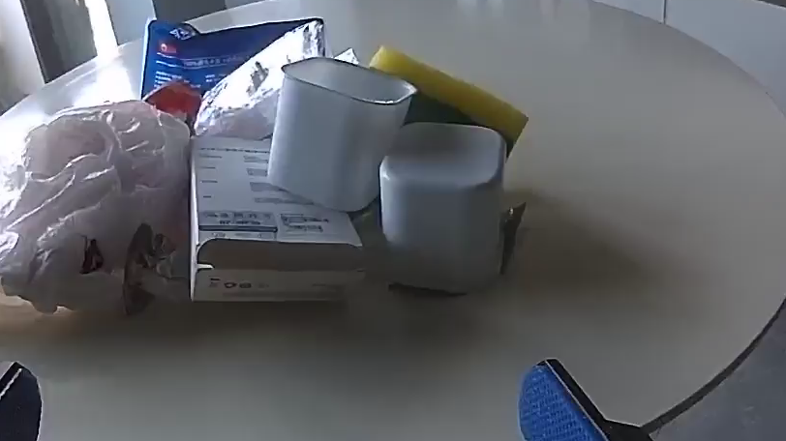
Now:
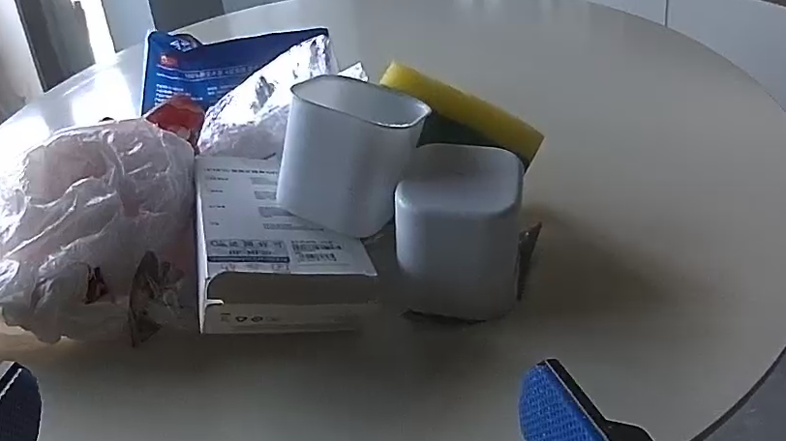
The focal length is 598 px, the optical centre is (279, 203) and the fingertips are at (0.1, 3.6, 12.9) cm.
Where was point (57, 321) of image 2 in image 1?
[55, 291]
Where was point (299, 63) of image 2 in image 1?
[292, 48]
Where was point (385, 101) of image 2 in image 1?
[373, 82]
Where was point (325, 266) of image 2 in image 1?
[312, 236]
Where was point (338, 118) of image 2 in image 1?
[326, 95]
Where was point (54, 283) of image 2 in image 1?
[52, 254]
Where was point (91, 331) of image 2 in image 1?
[87, 301]
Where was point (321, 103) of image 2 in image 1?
[311, 82]
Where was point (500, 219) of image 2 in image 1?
[481, 192]
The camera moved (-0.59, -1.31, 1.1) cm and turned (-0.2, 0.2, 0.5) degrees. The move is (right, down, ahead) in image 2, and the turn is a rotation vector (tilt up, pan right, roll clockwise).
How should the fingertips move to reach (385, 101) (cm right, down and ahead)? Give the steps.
In image 1: (373, 82)
Lens distortion: small
Without the rotation = (373, 82) rotated by (0.2, -0.2, -0.5) degrees = (370, 79)
Shift in y = 79 − 101 = -22 px
Pixels from centre = 79 − 203 = -124 px
Depth = (focal length × move down − pixels from centre × move ahead) ÷ shift = (598 × (-1.31) − (-124) × 1.1) ÷ (-22) = (-783.38 − (-136.4)) ÷ (-22) = -646.98 ÷ (-22) = 29.4 cm
Right of the camera = (x − centre x) × depth ÷ focal length = (385 − 279) × 29.4 ÷ 598 = 5.2 cm
Down from the camera = (y − centre y) × depth ÷ focal length = (101 − 203) × 29.4 ÷ 598 = -5.0 cm
Offset = (right, down, depth) − fingertips = (5.2, -5.0, 29.4) − (0.1, 3.6, 12.9) = (5.1, -8.6, 16.5) cm
Between the fingers? no
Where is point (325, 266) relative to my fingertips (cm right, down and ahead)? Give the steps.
In image 1: (312, 236)
Lens distortion: small
Without the rotation = (312, 236) rotated by (0.2, -0.2, -0.5) degrees = (310, 234)
Shift in y = 234 − 266 = -32 px
Pixels from centre = 234 − 203 = 31 px
Depth = (focal length × move down − pixels from centre × move ahead) ÷ shift = (598 × (-1.31) − 31 × 1.1) ÷ (-32) = (-783.38 − 34.1) ÷ (-32) = -817.48 ÷ (-32) = 25.5 cm
Right of the camera = (x − centre x) × depth ÷ focal length = (325 − 279) × 25.5 ÷ 598 = 2.0 cm
Down from the camera = (y − centre y) × depth ÷ focal length = (266 − 203) × 25.5 ÷ 598 = 2.7 cm
Offset = (right, down, depth) − fingertips = (2.0, 2.7, 25.5) − (0.1, 3.6, 12.9) = (1.9, -0.9, 12.6) cm
Between the fingers? no
